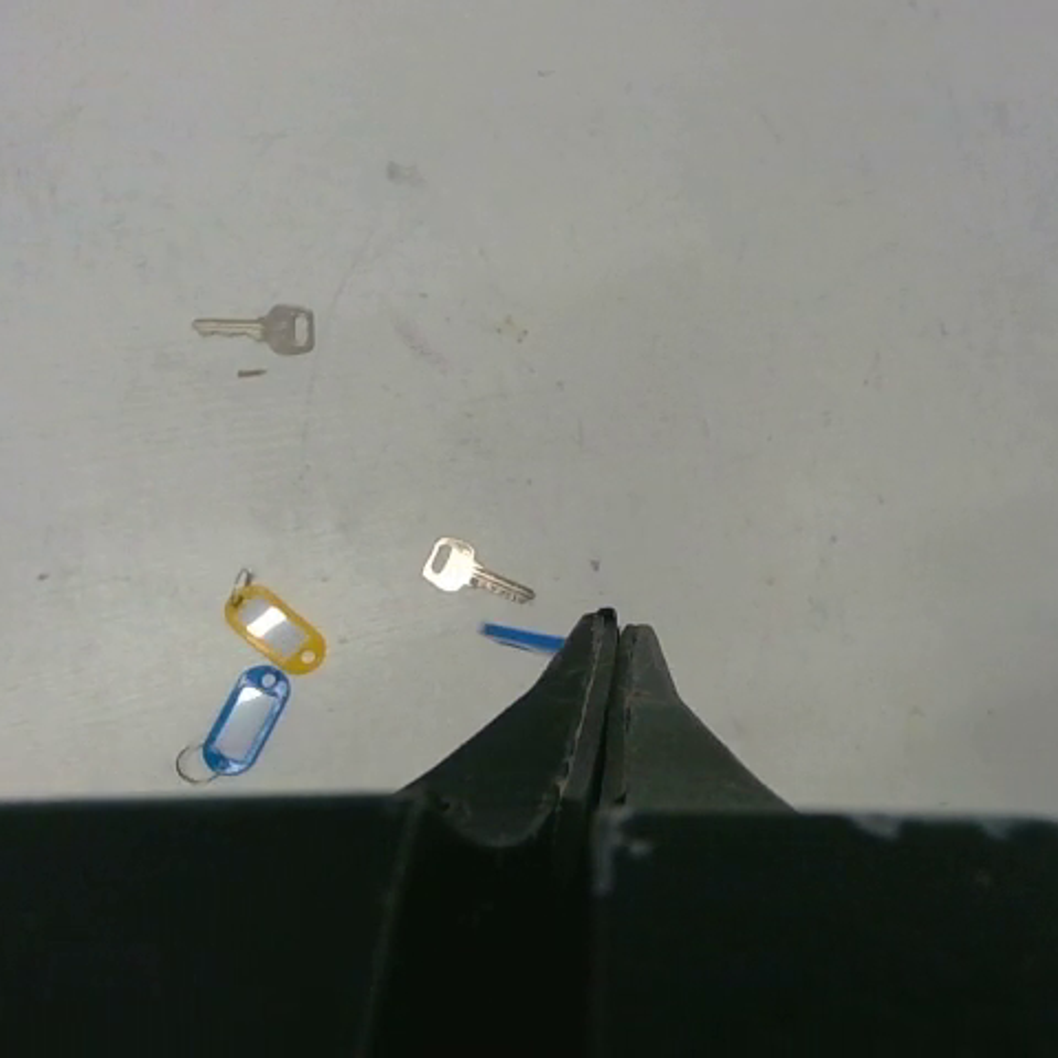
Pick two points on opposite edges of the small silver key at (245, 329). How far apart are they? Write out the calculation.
Real size ≈ 5.3 cm
Edge pixels: (195, 329), (314, 329)
Size in pixels = 314 − 195 = 119 px
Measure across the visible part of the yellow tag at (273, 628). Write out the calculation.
Real size ≈ 4.9 cm
Edge pixels: (233, 595), (317, 665)
Size in pixels = √((317 − 233)² + (665 − 595)²) = 109 px
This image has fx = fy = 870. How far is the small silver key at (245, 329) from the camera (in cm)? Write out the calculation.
Distance = focal length × real size / size in pixels = 870 × 5.3 / 119 = 38.7 cm
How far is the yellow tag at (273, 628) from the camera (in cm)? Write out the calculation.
Distance = focal length × real size / size in pixels = 870 × 4.9 / 109 = 39.1 cm
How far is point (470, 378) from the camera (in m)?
0.430
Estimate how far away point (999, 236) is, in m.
0.534
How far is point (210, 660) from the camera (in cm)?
37.6
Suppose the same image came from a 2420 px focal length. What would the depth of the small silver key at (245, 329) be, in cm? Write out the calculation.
Distance = focal length × real size / size in pixels = 2420 × 5.3 / 119 = 107.8 cm
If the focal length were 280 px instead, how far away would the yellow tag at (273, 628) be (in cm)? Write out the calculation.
Distance = focal length × real size / size in pixels = 280 × 4.9 / 109 = 12.6 cm
